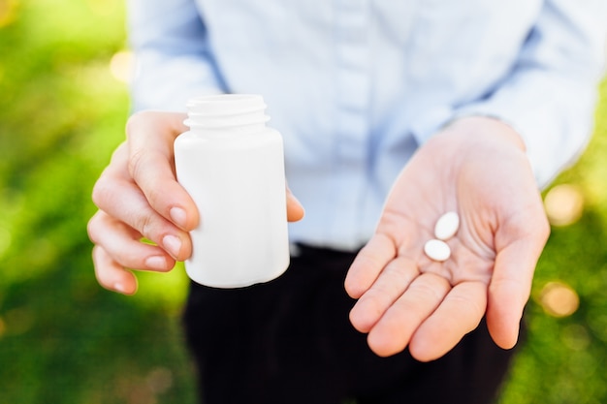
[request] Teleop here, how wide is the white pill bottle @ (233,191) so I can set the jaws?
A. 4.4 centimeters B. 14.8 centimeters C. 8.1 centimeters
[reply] A
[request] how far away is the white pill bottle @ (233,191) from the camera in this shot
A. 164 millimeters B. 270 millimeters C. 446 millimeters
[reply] C
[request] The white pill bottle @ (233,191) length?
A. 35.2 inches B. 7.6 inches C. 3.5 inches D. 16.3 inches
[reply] C
